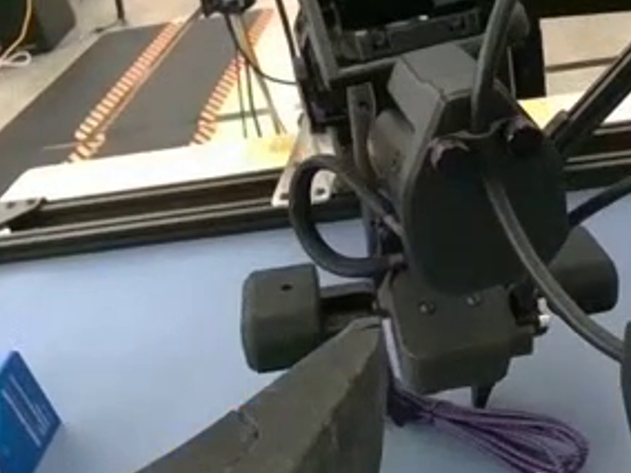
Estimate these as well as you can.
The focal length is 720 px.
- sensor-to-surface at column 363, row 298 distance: 37.5 cm
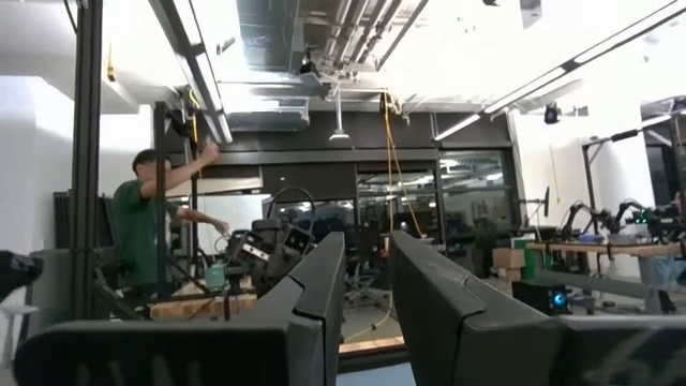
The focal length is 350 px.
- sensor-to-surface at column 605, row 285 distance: 279.5 cm
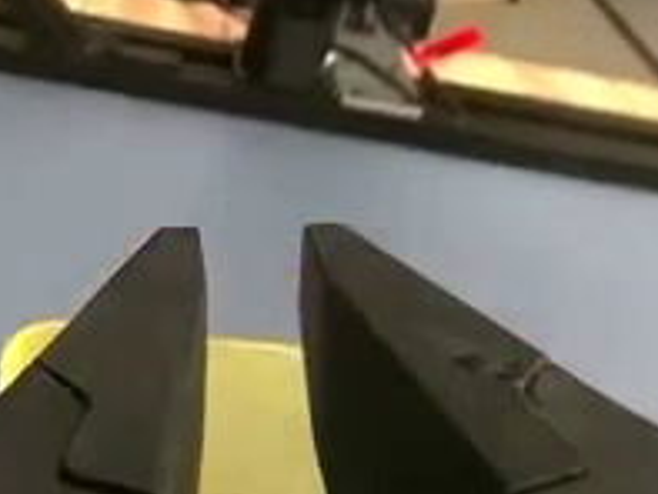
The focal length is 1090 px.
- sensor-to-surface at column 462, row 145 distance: 64.3 cm
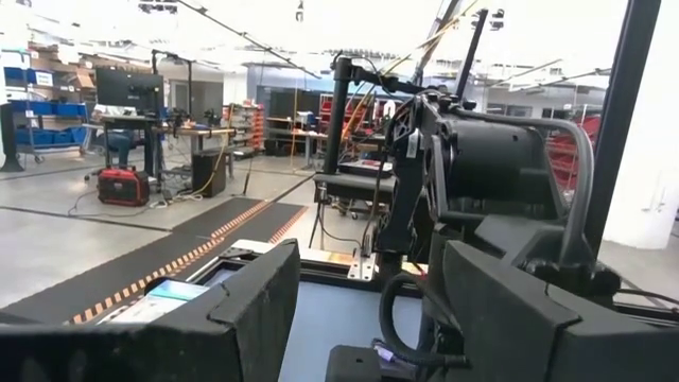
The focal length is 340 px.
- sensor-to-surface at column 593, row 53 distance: 439.6 cm
